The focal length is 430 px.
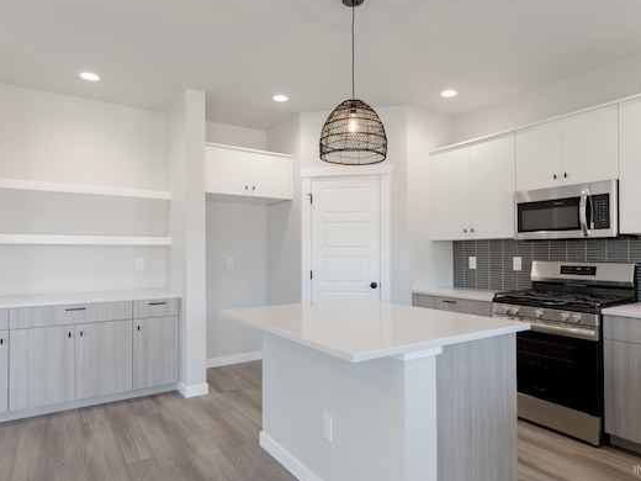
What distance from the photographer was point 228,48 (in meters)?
3.13

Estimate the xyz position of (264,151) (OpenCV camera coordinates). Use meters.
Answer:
(-0.62, -1.00, 4.85)

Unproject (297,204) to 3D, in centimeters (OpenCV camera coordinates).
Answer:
(-23, -38, 449)

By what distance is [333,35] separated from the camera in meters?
2.92

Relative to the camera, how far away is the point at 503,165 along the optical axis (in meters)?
3.72

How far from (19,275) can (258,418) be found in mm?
2399

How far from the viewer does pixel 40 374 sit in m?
3.33

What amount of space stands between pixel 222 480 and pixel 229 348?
244 centimetres

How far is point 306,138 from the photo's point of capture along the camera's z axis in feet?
14.7

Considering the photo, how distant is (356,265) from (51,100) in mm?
3178

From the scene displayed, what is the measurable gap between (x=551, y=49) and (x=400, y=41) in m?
1.12

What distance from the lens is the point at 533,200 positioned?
3462mm

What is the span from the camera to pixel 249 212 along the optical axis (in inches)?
196

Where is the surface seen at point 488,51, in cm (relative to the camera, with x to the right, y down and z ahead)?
(123, -137, 313)

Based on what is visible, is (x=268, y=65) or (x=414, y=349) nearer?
(x=414, y=349)

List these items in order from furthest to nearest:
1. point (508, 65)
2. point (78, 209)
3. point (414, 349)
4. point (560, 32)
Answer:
point (78, 209)
point (508, 65)
point (560, 32)
point (414, 349)

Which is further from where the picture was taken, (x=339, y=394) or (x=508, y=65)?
(x=508, y=65)

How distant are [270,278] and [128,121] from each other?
2.19 m

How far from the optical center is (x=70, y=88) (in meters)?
3.84

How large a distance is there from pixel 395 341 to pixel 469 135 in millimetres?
3378

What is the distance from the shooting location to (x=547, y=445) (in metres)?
2.77

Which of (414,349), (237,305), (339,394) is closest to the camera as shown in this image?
(414,349)

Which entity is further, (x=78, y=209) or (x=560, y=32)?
(x=78, y=209)
